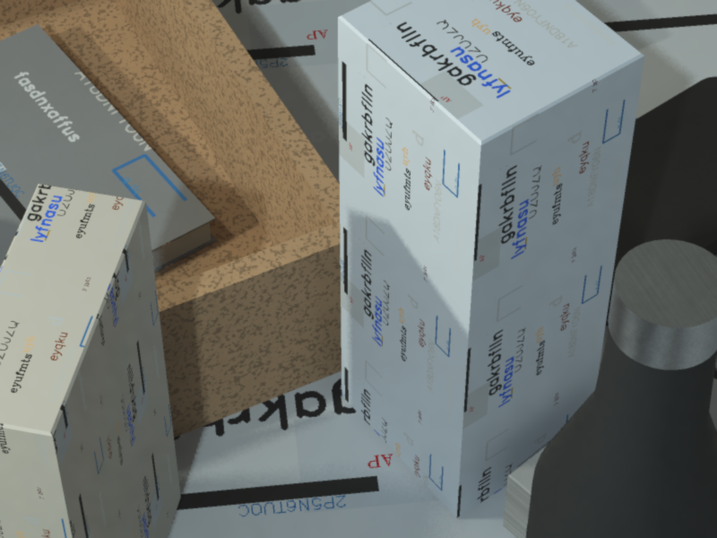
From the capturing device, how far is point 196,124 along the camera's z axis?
2.845ft

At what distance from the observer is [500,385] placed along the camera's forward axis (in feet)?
2.271

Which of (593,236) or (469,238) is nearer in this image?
(469,238)

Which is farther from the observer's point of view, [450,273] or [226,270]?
[226,270]

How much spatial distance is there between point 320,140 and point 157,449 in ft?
0.721

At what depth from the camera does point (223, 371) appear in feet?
2.452

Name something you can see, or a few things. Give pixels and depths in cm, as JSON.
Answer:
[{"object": "box", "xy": [478, 225], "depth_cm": 61.7}]

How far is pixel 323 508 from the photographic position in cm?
74.0

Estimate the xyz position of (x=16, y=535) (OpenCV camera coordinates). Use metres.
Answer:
(-0.104, 0.081, 0.605)

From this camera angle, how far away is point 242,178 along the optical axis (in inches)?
32.69

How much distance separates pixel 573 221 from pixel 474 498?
0.133 metres

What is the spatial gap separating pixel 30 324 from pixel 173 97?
0.309 meters

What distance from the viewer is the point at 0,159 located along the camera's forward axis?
0.836 meters

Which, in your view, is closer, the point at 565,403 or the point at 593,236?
the point at 593,236

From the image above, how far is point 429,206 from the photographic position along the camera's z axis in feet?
2.086

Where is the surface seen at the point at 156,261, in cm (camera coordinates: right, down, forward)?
(-8.3, -0.3, 81.1)

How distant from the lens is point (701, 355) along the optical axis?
50.9 cm

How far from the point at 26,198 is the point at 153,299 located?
18.8 centimetres
